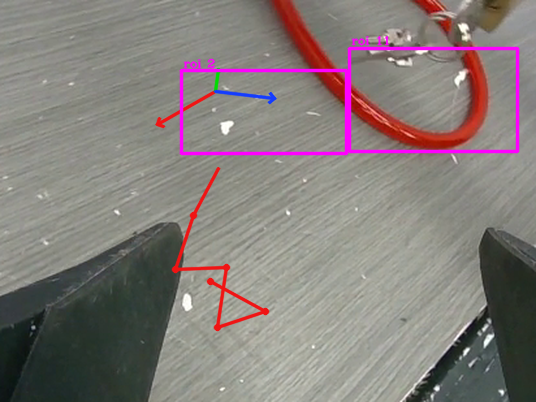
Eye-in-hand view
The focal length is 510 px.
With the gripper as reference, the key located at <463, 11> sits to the right.
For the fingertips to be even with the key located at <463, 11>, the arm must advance 4.1 cm.
